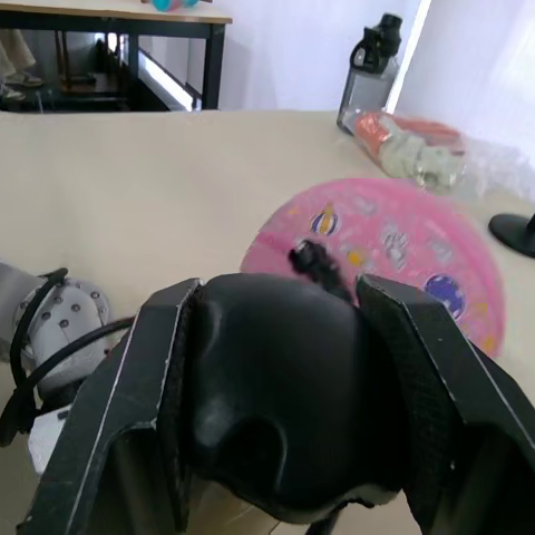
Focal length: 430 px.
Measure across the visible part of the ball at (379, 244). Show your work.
Actual span ≈ 15.4 cm
Edges: (277, 210), (502, 286)
Span in the image = √((502 − 277)² + (286 − 210)²) = 237 px
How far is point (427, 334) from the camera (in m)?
0.067
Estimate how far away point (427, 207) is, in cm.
26.7
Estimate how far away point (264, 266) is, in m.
0.281
